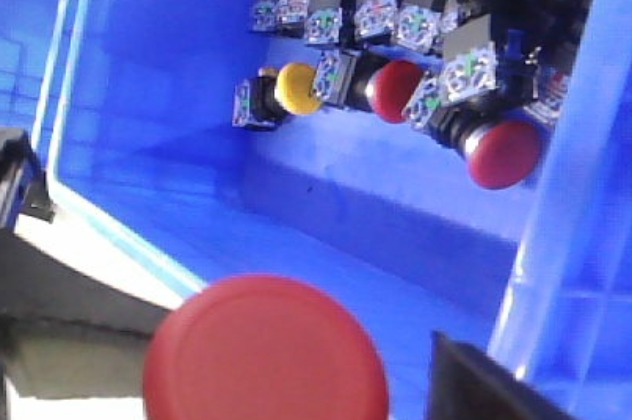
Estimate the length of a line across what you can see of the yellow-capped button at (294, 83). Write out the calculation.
Physical size: about 3.9 cm
Edge pixels: (290, 63), (301, 115)
Size in the image = sqrt((301 - 290)^2 + (115 - 63)^2) = 53 px
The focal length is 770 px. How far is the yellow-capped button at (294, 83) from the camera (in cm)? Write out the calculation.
Depth = focal length * physical size / size in the image = 770 * 3.9 / 53 = 56.7 cm
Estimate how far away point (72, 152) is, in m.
0.559
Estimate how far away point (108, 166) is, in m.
0.575
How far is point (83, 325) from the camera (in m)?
0.172
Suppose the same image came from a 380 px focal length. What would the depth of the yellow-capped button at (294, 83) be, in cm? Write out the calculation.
Depth = focal length * physical size / size in the image = 380 * 3.9 / 53 = 28.0 cm
